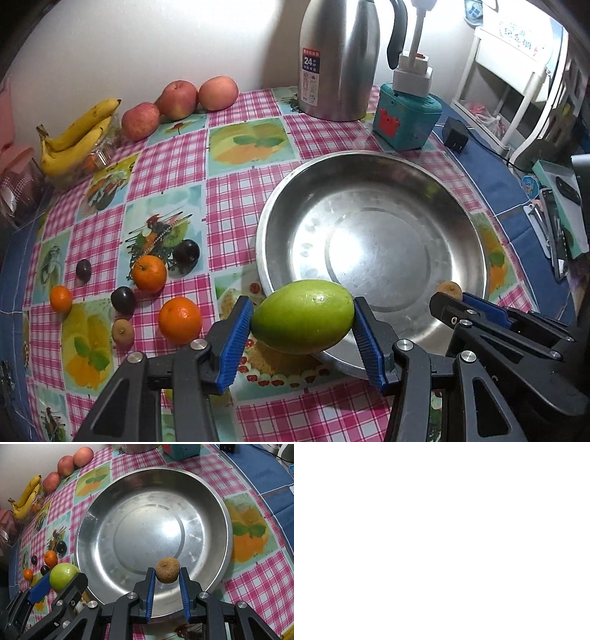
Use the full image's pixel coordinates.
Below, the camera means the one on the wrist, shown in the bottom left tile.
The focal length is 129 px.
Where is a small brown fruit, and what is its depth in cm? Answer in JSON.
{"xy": [167, 570], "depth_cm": 11.5}
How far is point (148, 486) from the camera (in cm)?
21.8
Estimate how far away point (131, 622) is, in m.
0.062
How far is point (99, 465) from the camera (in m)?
0.296
